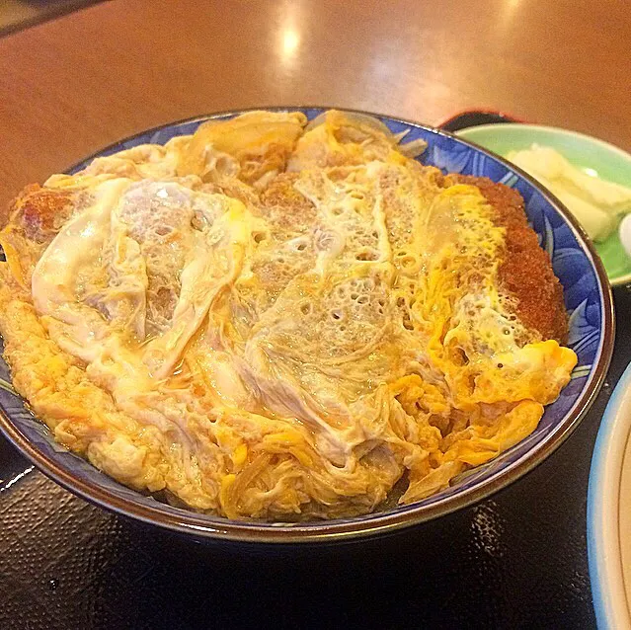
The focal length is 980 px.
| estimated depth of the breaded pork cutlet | 29.1 centimetres |
